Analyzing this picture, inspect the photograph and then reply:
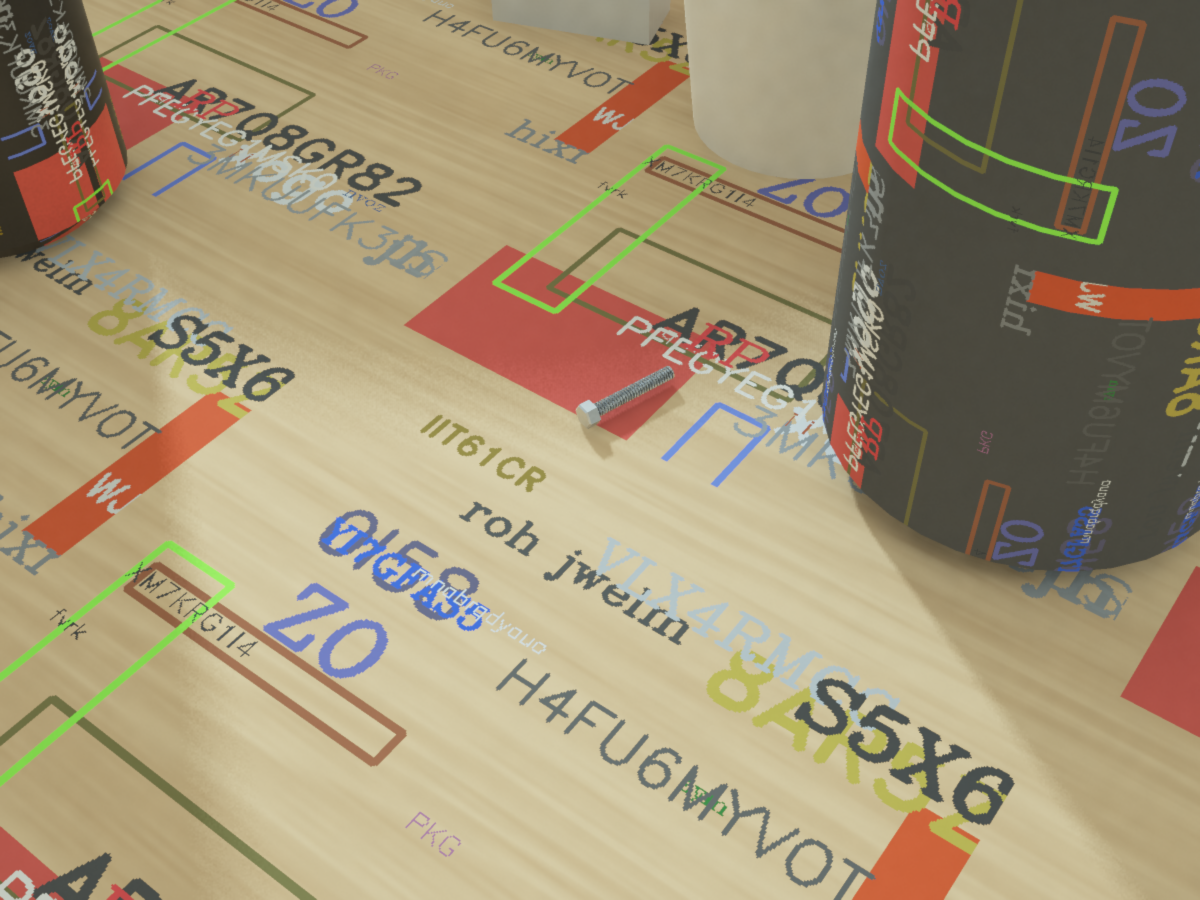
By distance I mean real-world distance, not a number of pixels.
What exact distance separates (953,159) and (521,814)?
0.389 feet

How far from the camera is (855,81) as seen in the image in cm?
31.6

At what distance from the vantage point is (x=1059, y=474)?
0.745 ft

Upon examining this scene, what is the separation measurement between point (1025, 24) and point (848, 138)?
5.92 inches

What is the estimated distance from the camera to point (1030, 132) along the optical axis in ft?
0.620

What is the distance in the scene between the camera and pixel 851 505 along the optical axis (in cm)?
26.3

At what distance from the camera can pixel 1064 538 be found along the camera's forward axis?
23.8cm

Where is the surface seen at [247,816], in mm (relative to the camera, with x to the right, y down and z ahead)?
(-55, 57, 219)

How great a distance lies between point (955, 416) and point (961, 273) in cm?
2.8

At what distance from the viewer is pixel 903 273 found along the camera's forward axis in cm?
22.1

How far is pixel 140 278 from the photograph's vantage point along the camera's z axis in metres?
0.314

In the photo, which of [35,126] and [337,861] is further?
[35,126]

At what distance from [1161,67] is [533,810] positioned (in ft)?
0.457

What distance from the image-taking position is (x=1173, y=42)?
17.3cm

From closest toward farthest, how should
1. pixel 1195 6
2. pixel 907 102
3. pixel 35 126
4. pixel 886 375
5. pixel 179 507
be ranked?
pixel 1195 6
pixel 907 102
pixel 886 375
pixel 179 507
pixel 35 126

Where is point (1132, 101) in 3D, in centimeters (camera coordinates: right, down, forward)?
(6.8, -4.5, 17.9)

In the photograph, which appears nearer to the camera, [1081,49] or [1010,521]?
[1081,49]
